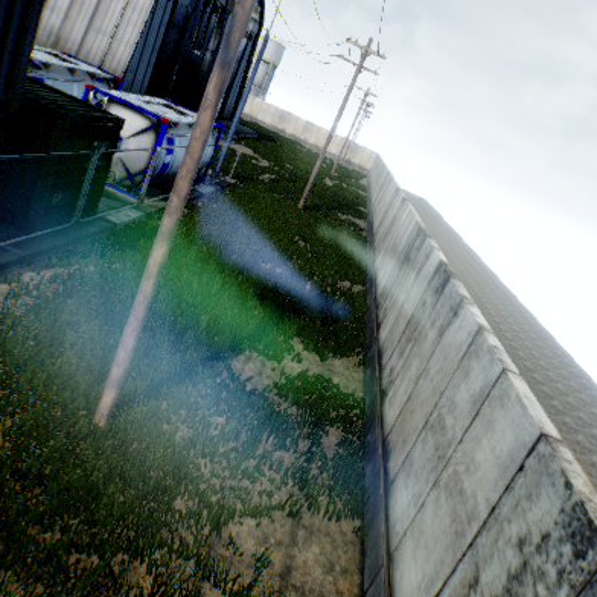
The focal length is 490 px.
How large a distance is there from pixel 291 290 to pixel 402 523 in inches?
364

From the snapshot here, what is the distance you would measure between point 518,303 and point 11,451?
95.8 feet

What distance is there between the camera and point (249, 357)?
36.8ft

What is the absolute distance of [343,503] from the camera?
814 centimetres

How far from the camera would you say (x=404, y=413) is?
8.11m

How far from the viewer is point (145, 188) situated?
1647 centimetres

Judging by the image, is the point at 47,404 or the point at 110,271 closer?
the point at 47,404

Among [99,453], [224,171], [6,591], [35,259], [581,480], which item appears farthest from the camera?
[224,171]

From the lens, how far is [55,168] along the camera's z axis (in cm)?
1140

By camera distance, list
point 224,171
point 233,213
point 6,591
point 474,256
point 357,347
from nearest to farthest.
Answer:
point 6,591
point 357,347
point 233,213
point 224,171
point 474,256

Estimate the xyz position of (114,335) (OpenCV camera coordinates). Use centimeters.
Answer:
(-330, 63, 921)

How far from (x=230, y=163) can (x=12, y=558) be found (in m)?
29.0

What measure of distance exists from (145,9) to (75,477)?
98.0 ft

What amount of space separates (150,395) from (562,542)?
22.0 ft

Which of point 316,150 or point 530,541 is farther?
point 316,150

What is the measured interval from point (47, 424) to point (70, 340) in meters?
1.89

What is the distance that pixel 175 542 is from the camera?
648 centimetres

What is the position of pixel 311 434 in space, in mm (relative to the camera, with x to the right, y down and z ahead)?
(273, 2455, 9144)

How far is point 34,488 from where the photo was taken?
6377mm

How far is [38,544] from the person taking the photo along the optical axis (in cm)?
550

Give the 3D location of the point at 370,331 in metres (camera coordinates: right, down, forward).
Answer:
(2.14, 0.89, 14.08)

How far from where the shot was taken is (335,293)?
17.2 m

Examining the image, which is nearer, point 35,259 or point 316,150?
point 35,259
